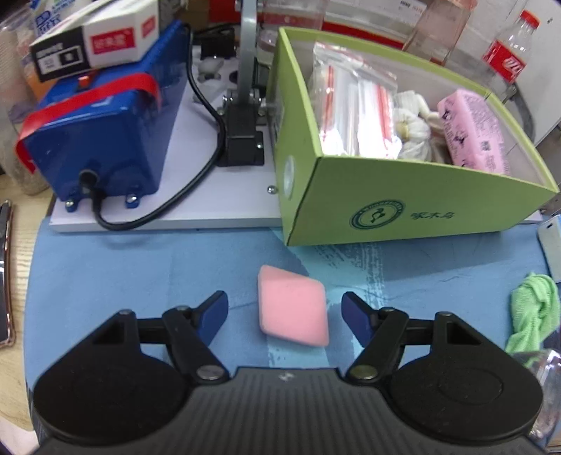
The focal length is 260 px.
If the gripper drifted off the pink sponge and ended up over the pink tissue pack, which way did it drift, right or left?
right
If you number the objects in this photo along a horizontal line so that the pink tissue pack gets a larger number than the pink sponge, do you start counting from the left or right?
left
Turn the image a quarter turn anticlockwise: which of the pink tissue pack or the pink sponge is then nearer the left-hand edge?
the pink tissue pack
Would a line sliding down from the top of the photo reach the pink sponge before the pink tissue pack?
no
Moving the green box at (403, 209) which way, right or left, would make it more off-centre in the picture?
right
